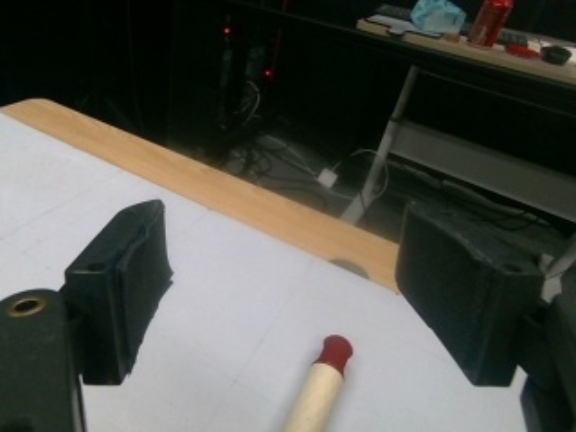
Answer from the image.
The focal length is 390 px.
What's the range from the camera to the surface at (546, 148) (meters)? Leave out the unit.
1.38
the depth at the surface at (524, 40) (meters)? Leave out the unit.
1.16
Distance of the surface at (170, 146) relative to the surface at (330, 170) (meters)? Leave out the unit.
0.73
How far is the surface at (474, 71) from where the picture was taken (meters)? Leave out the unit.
0.89
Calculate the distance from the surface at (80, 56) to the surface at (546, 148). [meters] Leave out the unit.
1.63
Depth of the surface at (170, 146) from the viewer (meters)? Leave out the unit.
1.61
